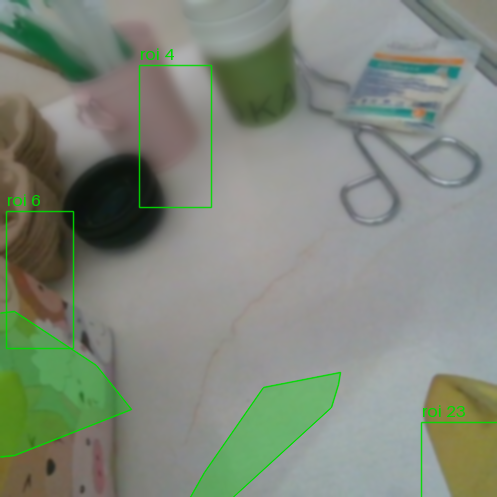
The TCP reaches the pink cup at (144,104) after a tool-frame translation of 7.1 centimeters left, 2.5 centimeters up and 31.1 centimeters forward.
